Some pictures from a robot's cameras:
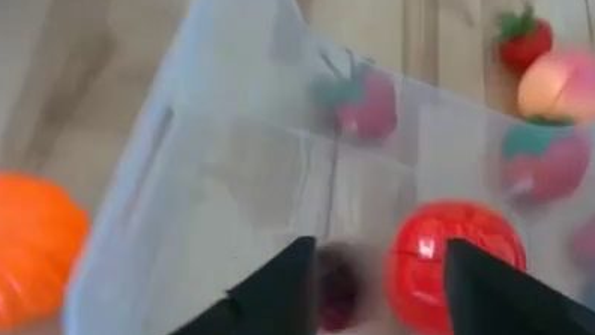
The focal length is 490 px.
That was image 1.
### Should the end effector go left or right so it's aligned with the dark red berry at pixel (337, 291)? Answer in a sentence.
With the gripper as reference, the dark red berry at pixel (337, 291) sits to the left.

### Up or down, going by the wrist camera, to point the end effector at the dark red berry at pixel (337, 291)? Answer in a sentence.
In the camera picture, the vertical way to aim at the dark red berry at pixel (337, 291) is down.

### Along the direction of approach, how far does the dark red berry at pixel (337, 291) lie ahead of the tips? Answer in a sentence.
To be level with the dark red berry at pixel (337, 291), the gripper must still advance 85 mm.

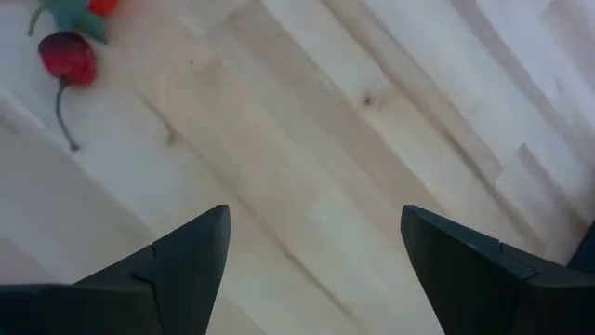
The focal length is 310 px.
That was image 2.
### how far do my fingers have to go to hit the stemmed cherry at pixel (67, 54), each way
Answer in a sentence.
The move that takes the tool tip to the stemmed cherry at pixel (67, 54), in its own frame, is 114 mm to the left, 55 mm up and 49 mm forward.

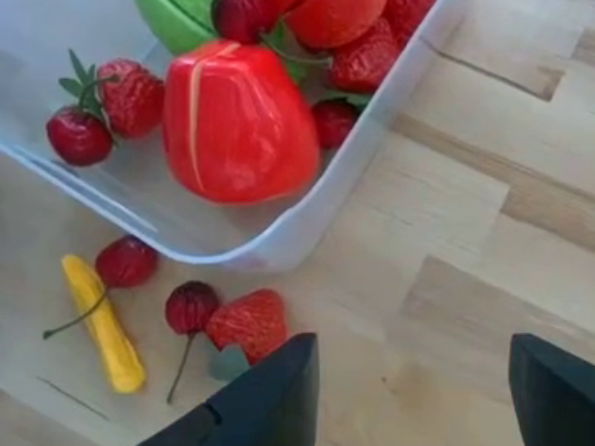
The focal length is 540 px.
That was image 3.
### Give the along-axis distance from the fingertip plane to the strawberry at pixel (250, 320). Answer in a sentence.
Depth-wise, along the approach, the strawberry at pixel (250, 320) lies in front of the fingers by 87 mm.

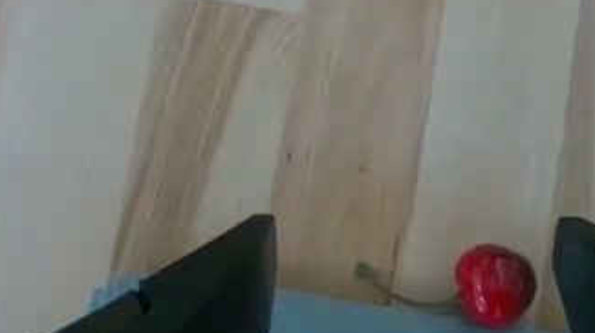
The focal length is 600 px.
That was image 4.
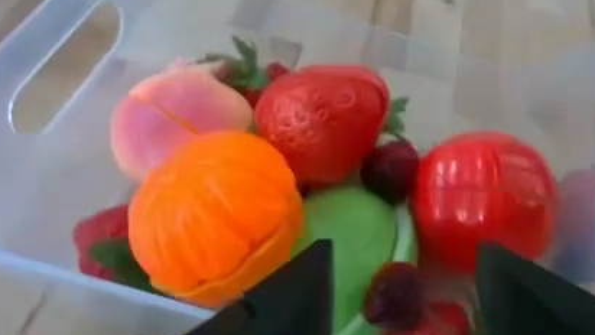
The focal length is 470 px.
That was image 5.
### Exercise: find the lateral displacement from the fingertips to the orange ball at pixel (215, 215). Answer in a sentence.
The left/right displacement of the orange ball at pixel (215, 215) relative to the tool tip is 48 mm to the left.

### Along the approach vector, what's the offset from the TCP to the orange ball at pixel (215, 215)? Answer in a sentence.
The approach depth from the fingertips to the orange ball at pixel (215, 215) is about 14 mm.

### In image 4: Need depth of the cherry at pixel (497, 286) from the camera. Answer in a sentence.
From the lens, the cherry at pixel (497, 286) is about 170 mm away.

